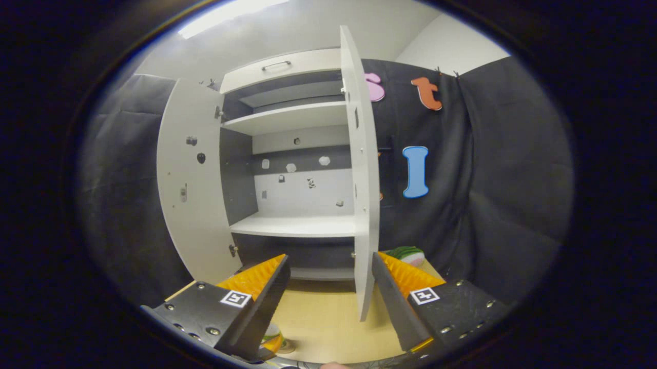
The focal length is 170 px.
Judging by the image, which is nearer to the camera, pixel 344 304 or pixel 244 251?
pixel 344 304

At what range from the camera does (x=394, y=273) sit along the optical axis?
0.342 ft

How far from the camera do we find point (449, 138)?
0.783 m

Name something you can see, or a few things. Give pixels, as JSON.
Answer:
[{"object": "bottle", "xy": [272, 341]}]

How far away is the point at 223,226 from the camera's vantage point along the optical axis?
0.510 m

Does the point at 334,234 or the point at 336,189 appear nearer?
the point at 334,234

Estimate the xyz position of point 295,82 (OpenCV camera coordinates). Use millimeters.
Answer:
(-133, -479, 516)

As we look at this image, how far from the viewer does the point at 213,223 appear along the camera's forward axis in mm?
460

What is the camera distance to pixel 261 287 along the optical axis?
0.282 ft

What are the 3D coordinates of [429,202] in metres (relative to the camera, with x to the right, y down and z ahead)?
(0.618, 0.096, 0.878)

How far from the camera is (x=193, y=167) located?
37.6 cm

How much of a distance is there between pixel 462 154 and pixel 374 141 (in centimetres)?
98.8

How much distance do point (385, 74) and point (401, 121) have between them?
379 mm

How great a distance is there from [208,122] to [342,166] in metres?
0.613

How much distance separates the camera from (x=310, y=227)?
2.022 feet

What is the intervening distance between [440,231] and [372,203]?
102.3 cm

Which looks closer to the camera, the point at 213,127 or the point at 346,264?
the point at 213,127

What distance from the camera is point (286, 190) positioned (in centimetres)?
78.8
